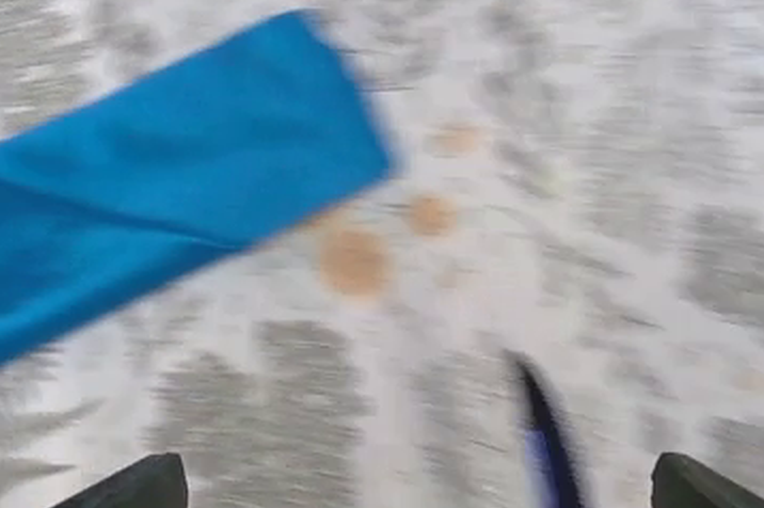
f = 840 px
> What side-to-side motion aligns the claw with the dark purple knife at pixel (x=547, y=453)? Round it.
Roughly 5 cm to the right.
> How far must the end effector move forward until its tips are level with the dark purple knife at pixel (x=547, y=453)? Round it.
Approx. 12 cm.
